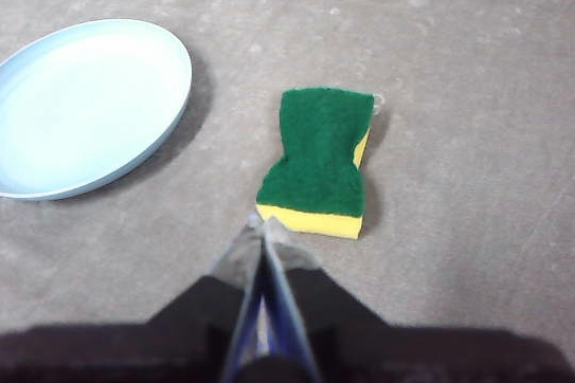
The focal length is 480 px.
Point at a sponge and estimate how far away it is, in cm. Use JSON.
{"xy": [312, 189], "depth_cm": 29.4}
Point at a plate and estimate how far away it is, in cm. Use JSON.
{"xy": [84, 102], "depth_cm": 42.2}
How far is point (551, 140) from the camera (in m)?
0.328
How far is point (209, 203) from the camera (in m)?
0.340
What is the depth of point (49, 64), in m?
0.453
